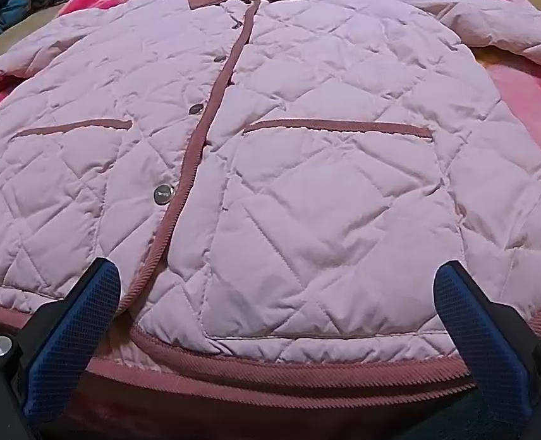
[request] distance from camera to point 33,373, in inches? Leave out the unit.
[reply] 3
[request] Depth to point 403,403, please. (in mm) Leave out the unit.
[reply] 206
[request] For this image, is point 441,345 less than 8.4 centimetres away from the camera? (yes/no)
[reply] no
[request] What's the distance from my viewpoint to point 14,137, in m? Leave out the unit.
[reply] 0.33
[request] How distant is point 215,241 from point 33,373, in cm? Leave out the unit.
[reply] 16
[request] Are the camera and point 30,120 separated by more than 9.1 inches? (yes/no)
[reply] yes
